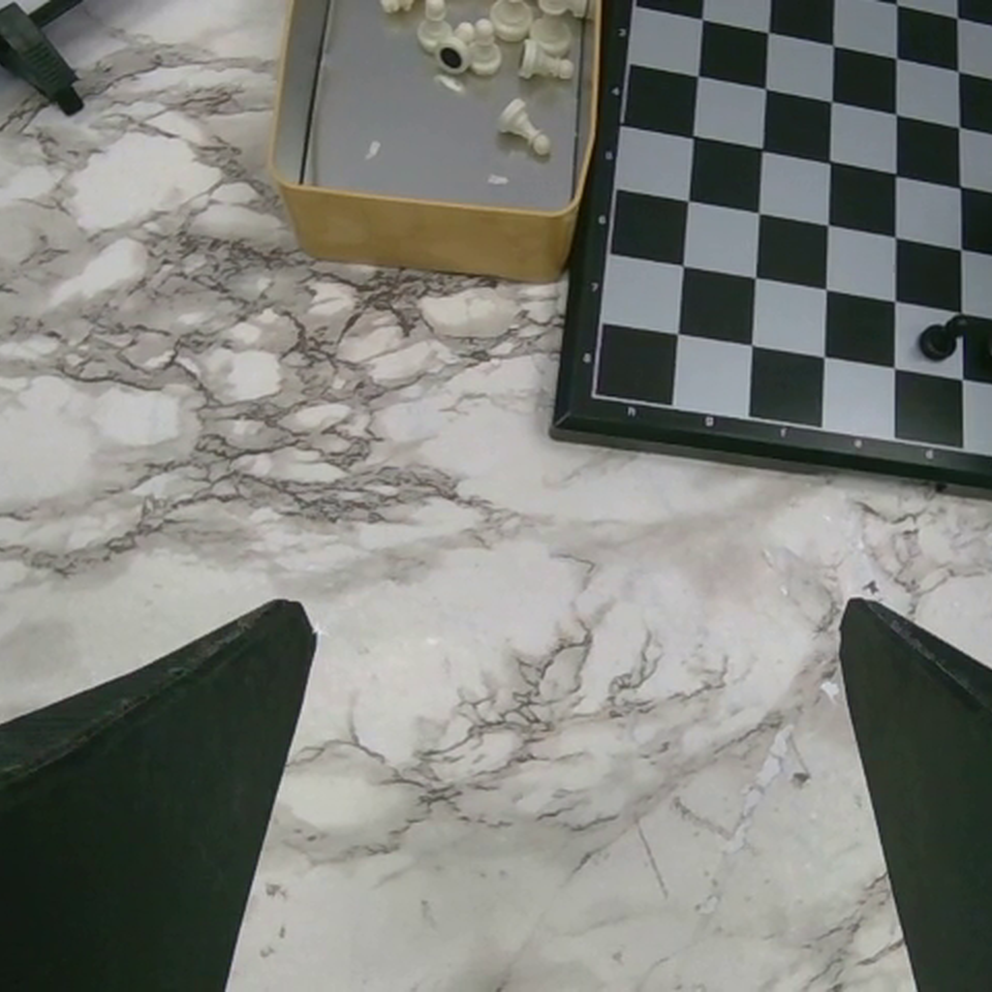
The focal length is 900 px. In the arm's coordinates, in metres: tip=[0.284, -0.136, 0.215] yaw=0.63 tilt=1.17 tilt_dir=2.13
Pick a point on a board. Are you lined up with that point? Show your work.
Board: pixel (879, 170)
Where the gripper would land if lowered straight down: (511, 709)
Offset right in the picture: about 0.158 m
Offset up in the picture: about 0.237 m
Picture right, in the arm's axes = (cos(yaw), sin(yaw)) = (cos(0.63), sin(0.63)) = (0.808, 0.589)
Picture up, in the arm's axes = (-sin(yaw), cos(yaw)) = (-0.589, 0.808)
Move = offset right * picture right + offset up * picture up = 0.158 * (0.808, 0.589) + 0.237 * (-0.589, 0.808) = (-0.012, 0.285) m
Goal = tip + move = (0.284, -0.136) + (-0.012, 0.285) = (0.272, 0.149) m
Length of the move = sqrt((-0.012)^2 + 0.285^2) = 0.285 m
Lined up (within 0.02 m)? 0.285 >= 0.02, so no
